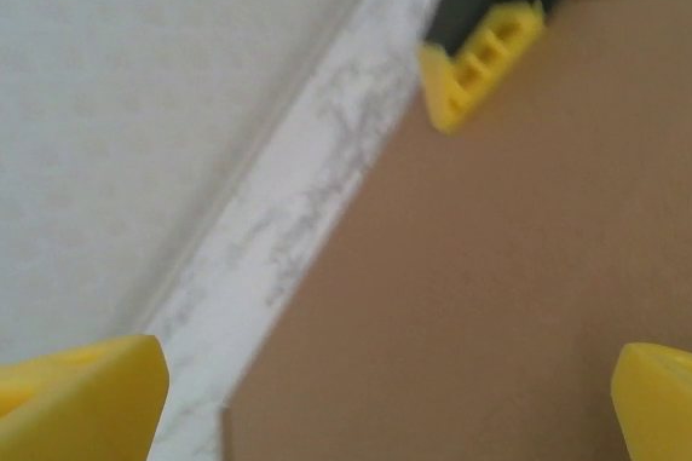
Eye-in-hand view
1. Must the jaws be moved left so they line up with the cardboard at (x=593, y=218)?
nope
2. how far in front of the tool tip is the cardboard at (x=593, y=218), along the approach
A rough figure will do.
4 centimetres
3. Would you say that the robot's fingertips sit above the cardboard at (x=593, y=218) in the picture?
nope
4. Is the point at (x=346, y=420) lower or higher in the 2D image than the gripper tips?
lower
